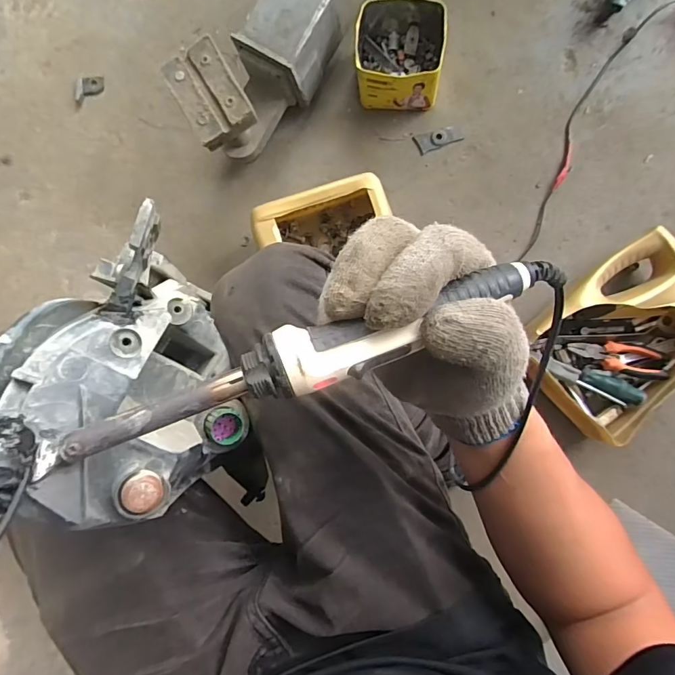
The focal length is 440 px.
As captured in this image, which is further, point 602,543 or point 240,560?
point 240,560

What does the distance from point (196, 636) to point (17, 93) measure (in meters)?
0.939

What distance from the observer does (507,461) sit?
0.877 feet

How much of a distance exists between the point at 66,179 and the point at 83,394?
0.749m

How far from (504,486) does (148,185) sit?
0.757 m

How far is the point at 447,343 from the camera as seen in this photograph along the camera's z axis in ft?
0.585

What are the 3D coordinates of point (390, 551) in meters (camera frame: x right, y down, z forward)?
(0.041, 0.160, 0.320)

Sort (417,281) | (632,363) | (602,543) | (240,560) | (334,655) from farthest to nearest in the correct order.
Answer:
(632,363) > (240,560) > (334,655) > (602,543) > (417,281)

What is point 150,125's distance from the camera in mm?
789

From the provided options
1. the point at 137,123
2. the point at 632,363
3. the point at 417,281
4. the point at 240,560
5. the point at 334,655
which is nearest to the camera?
the point at 417,281

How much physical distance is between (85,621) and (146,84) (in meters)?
0.811

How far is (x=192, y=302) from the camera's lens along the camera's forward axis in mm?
318

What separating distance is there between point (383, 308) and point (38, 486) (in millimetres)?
153

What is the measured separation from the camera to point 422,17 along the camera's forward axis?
0.713m

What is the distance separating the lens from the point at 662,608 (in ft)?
0.922

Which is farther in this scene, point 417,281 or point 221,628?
point 221,628

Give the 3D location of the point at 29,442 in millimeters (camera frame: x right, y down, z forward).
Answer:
(-121, 42, 181)

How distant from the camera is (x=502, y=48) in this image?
2.416 feet

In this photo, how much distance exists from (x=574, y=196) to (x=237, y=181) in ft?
1.865

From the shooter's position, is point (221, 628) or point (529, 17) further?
point (529, 17)

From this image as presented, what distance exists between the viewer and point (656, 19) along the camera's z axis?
0.700 m

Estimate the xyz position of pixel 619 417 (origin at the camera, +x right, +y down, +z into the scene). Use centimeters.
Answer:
(45.9, 13.0, 67.5)

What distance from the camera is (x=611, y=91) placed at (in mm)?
707
